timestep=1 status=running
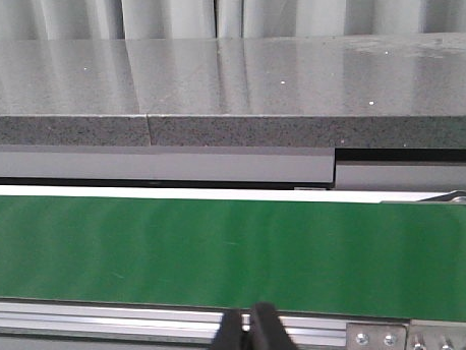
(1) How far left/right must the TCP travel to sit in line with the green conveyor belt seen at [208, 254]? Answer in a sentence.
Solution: Measured left/right from the fingertips, the green conveyor belt seen at [208, 254] sits 2.9 cm left.
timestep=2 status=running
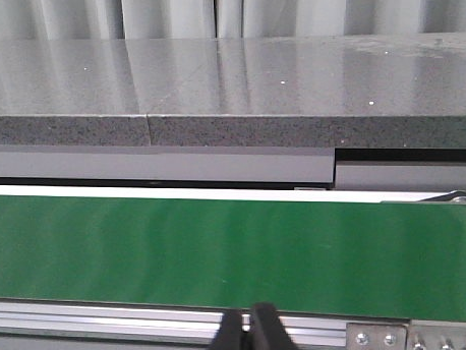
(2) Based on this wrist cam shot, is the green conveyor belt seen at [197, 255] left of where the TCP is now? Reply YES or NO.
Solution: YES
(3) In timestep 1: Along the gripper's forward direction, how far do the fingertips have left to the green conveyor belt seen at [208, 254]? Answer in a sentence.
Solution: Along where the gripper points, the separation between its tips and the green conveyor belt seen at [208, 254] is 22.8 cm.
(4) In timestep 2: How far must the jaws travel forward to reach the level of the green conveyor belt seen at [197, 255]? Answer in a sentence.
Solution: The green conveyor belt seen at [197, 255] lies ahead of the gripper tips, along the gripper axis, by 22.8 cm.
